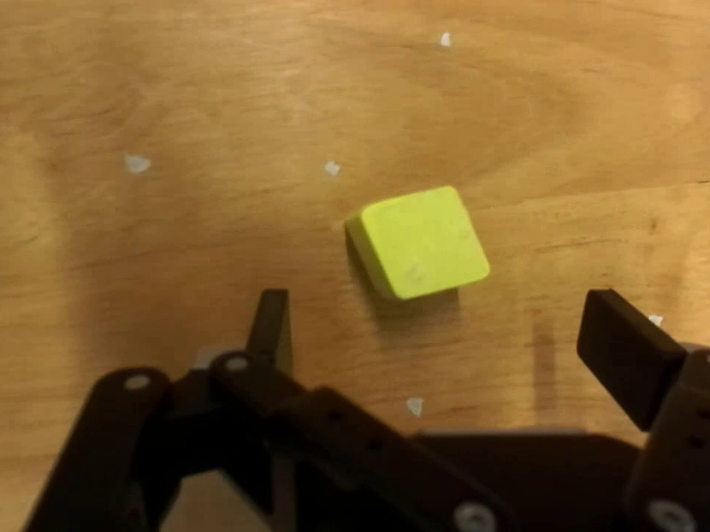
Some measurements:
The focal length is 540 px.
What is the distance between pixel (271, 91) and pixel (153, 269), measured point to point in inches? Format: JSON
=> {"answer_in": 3.2}
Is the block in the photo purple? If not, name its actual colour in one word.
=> Yellow
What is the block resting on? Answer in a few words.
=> A wooden surface
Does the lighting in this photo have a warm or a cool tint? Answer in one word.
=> Warm
